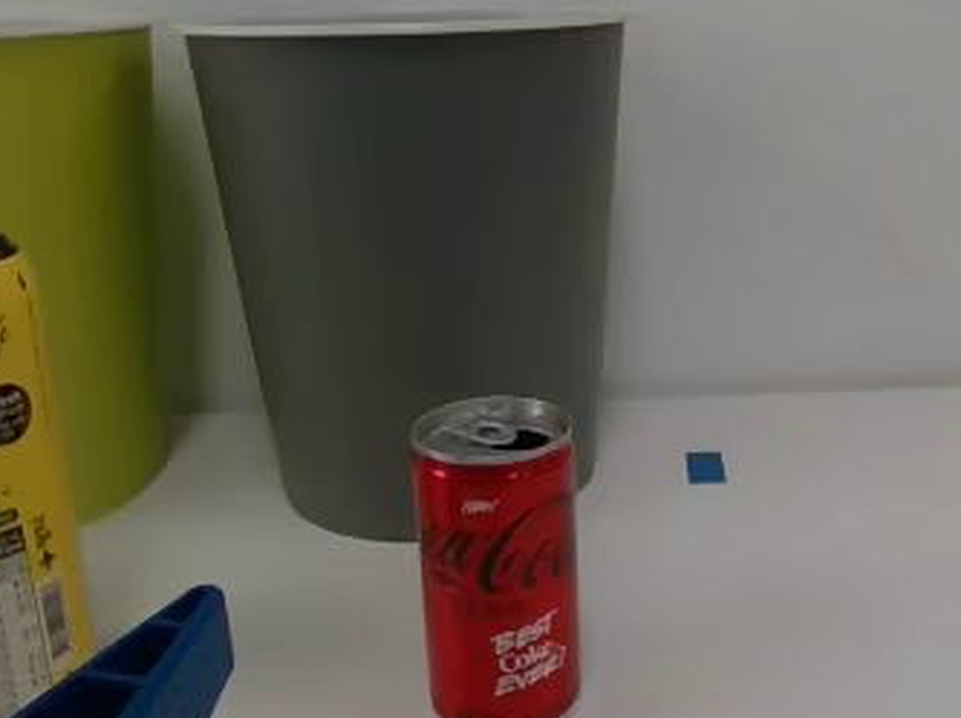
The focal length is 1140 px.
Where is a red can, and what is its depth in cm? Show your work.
Position in the image: (494, 572)
Edges: (421, 570), (574, 566)
Size in pixels = sqrt((574 - 421)**2 + (570 - 566)**2) = 153 px
Physical size ~ 5.0 cm
Depth = focal length * physical size / size in pixels = 1140 * 5.0 / 153 = 37.3 cm
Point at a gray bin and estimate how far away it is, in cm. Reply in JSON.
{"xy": [408, 249], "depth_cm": 47.0}
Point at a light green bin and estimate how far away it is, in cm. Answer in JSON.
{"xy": [62, 249], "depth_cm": 49.0}
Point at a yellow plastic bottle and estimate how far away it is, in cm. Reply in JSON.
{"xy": [4, 523], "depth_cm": 35.9}
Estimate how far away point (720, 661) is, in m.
0.423
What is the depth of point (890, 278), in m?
0.687
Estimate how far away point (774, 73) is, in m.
0.646
